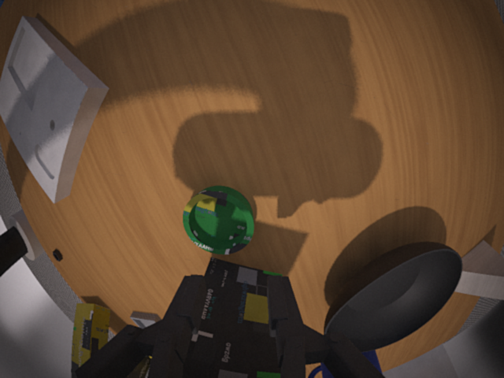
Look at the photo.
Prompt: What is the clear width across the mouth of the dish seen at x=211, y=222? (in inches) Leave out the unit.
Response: 1.6

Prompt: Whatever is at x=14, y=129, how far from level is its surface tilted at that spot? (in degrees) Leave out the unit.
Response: 0

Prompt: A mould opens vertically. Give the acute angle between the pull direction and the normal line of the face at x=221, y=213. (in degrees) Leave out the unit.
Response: 0

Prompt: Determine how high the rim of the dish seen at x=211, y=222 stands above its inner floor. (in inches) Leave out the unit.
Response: 0.4

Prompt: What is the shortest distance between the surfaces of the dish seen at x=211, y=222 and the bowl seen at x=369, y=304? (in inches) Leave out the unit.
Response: 3.2

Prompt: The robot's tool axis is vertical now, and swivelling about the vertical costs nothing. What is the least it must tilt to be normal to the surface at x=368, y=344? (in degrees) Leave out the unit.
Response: 78

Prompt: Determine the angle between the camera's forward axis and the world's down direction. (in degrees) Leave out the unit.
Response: 21

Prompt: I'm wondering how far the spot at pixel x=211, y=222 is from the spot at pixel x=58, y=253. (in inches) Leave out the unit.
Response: 10.4

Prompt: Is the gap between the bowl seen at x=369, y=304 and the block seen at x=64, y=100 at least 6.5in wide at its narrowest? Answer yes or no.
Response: Yes

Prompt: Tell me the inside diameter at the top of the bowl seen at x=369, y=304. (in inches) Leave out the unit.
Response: 5.5

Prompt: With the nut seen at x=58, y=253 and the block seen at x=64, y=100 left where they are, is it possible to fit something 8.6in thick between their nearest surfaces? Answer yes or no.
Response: No

